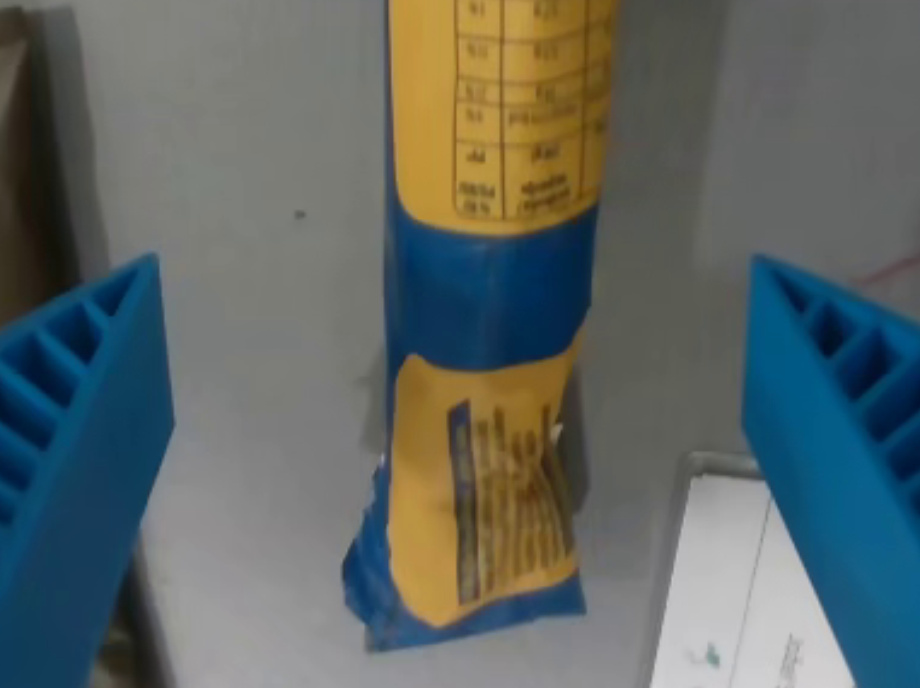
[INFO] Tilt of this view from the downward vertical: 26°
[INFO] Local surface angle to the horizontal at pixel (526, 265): 19°
